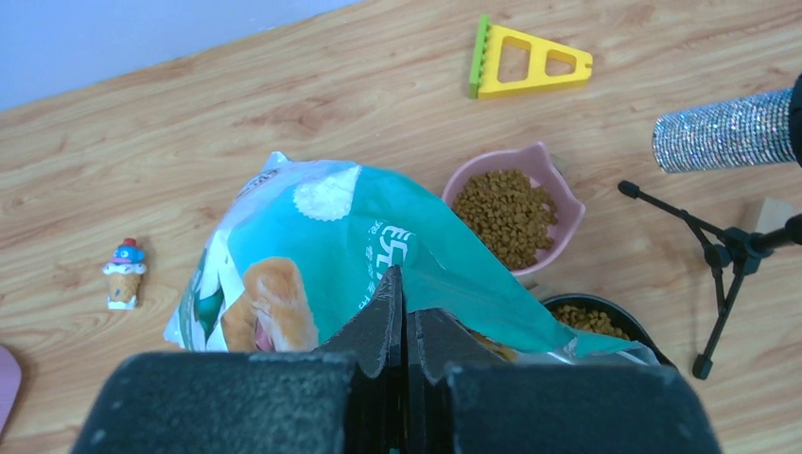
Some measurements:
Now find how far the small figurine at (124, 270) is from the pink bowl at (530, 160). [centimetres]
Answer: 44.9
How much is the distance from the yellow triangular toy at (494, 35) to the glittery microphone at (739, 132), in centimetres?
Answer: 33.5
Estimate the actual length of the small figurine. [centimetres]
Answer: 7.8
